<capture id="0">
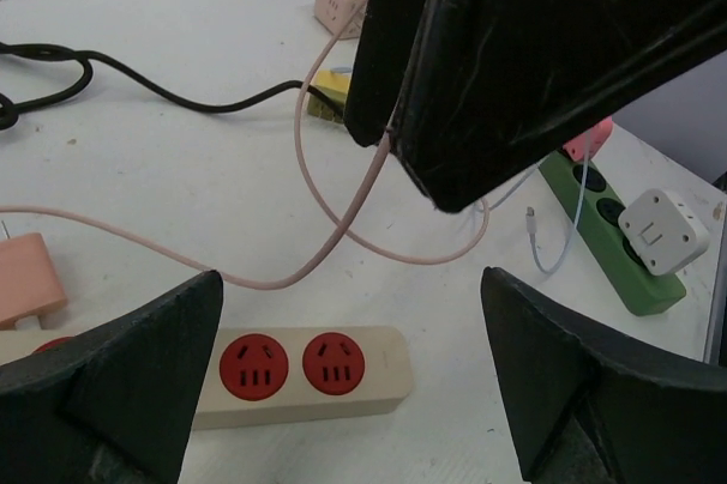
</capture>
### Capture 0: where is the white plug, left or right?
right

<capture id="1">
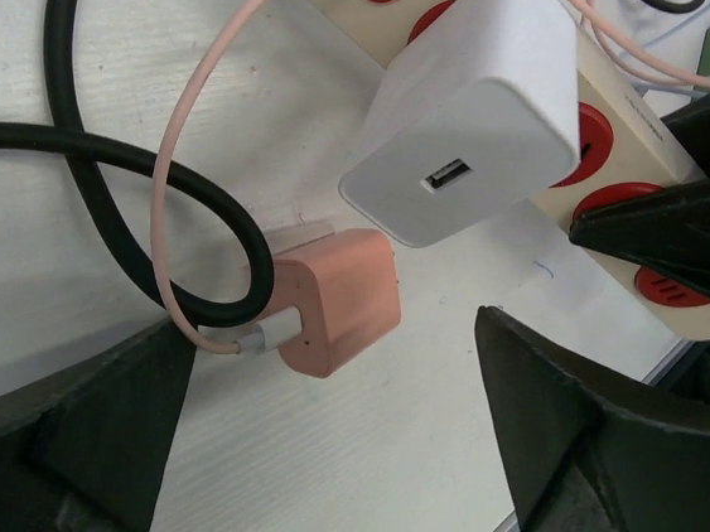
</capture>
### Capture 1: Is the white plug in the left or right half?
right

